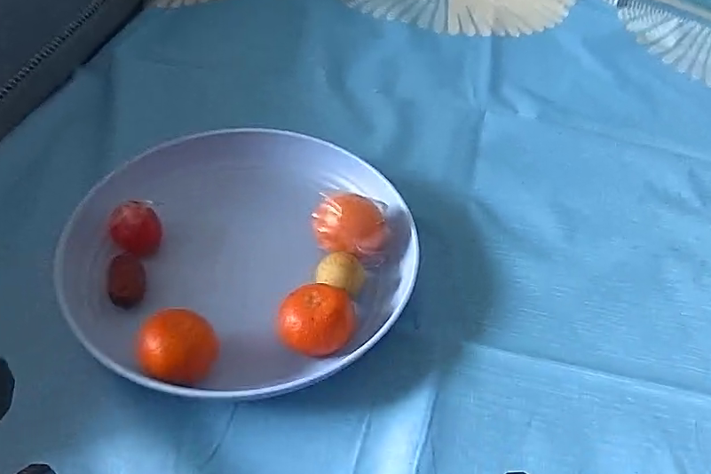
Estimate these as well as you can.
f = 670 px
Q: For my lab report, what is the width of the plate? In m, please. Roughly is fine.
A: roughly 0.20 m
Q: How far is the tiny red fruit @ (124, 271) away from the plate @ (238, 194)? In m, please. Roughly is fine.
A: Approximately 0.09 m.
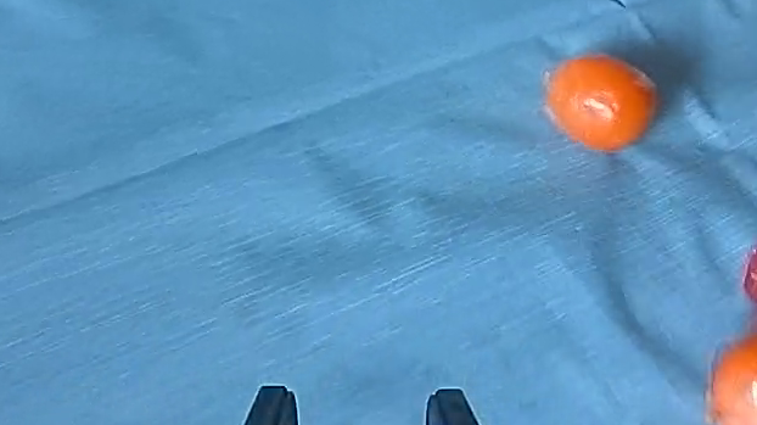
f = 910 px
Q: For my lab report, what is the width of the orange fruit @ (598, 100)? In m, please. Roughly is fine.
A: roughly 0.04 m
Q: How far is the orange fruit @ (598, 100) away from the blue sheet @ (145, 166)? In m, please. Roughly is fine.
A: Approximately 0.17 m.
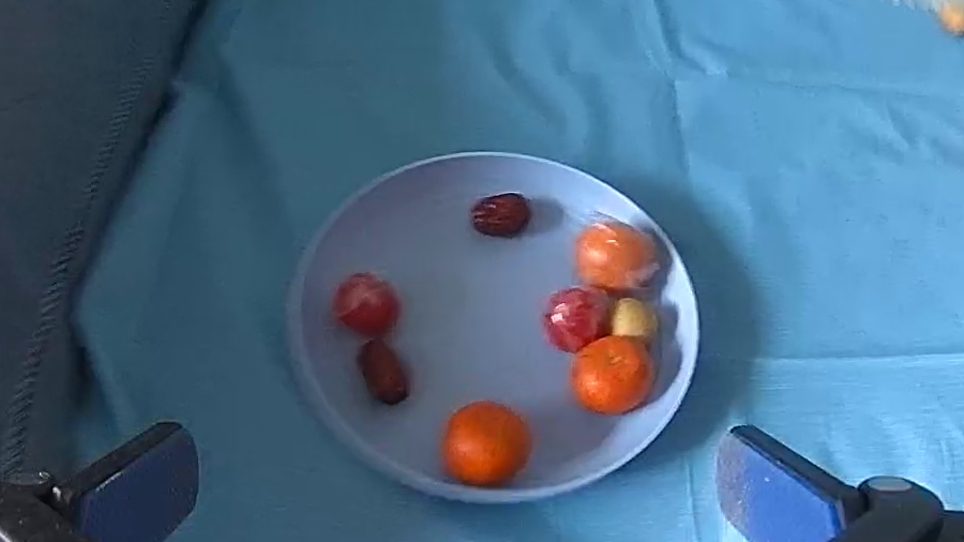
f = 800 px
Q: How far is the plate @ (470, 334) away from the blue sheet @ (899, 310)? In m, please. Roughly is fine.
A: Approximately 0.25 m.
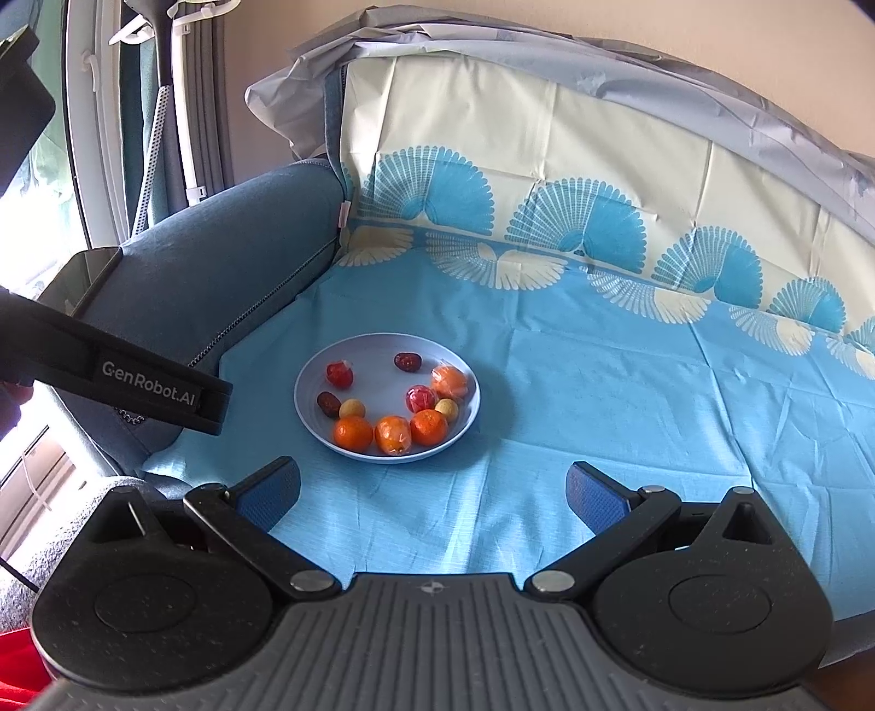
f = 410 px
Q: How far is the red round fruit @ (420, 398) away from the smaller yellowish fruit @ (354, 408)? In m, please. Roughly is fine.
A: Approximately 0.07 m.
